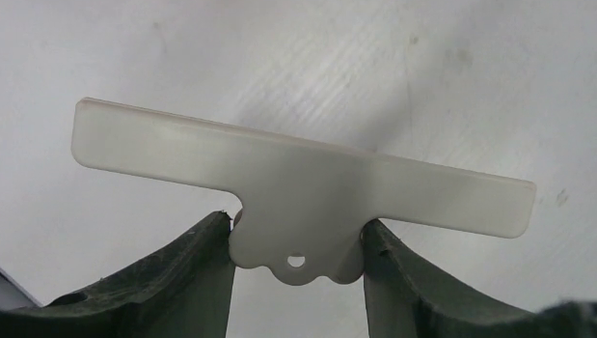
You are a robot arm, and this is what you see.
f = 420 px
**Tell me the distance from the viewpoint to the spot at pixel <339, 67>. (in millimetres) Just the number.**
254

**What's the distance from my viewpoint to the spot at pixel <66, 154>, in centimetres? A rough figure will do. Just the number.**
28

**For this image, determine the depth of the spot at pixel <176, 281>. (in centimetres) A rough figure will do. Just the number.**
9

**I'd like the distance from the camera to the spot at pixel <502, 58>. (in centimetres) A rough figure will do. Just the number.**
24

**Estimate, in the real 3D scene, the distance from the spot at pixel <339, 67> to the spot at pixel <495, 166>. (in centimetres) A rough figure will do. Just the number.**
11

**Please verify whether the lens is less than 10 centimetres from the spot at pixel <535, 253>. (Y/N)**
N

